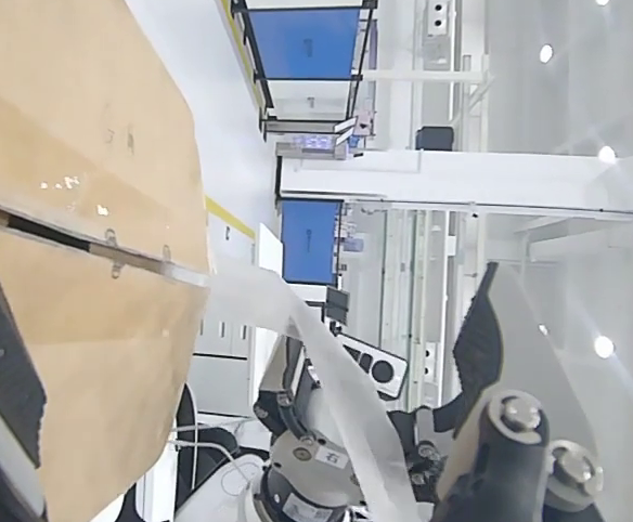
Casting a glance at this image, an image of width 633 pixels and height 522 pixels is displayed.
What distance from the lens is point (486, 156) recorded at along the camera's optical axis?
6.058 m

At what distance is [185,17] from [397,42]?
376.8cm

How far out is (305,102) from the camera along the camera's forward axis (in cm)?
559.8

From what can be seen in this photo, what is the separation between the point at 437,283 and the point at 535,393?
7445 millimetres

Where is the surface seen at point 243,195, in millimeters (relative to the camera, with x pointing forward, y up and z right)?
(5099, 651, -713)

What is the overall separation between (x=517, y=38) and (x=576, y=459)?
23.735ft

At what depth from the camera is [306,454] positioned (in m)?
0.328

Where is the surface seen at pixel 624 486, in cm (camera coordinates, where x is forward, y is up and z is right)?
(572.1, -231.2, 312.6)

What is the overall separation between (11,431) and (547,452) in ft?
0.282

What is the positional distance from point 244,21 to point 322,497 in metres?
4.299

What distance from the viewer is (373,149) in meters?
6.154

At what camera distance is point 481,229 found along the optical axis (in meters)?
7.179

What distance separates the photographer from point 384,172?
616.3 cm

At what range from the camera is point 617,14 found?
5.730 m

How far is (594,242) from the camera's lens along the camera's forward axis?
21.743 ft

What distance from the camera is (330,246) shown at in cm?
688.1

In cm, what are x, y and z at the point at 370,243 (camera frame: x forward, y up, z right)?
(742.8, 25.1, 73.9)
